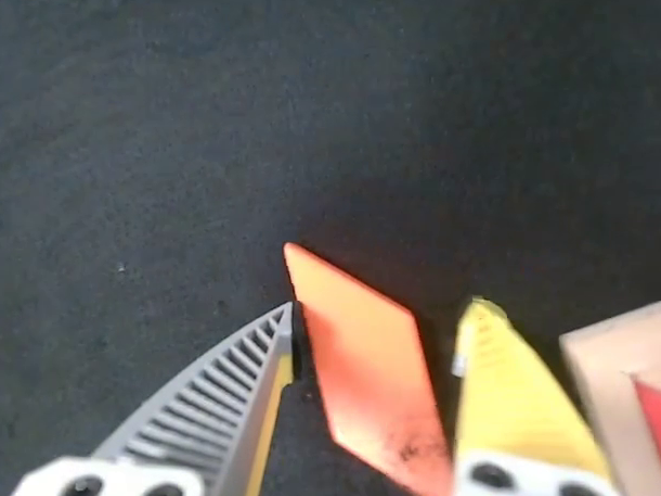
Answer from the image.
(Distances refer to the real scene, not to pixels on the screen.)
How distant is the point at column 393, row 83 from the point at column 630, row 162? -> about 0.050 m
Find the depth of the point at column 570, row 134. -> about 0.098 m
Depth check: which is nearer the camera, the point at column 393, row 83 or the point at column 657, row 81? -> the point at column 657, row 81
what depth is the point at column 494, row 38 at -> about 0.099 m
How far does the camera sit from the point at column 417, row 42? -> about 0.105 m
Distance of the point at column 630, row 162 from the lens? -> about 0.096 m
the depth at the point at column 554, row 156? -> about 0.101 m
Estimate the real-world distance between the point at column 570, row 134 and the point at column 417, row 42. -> about 0.036 m
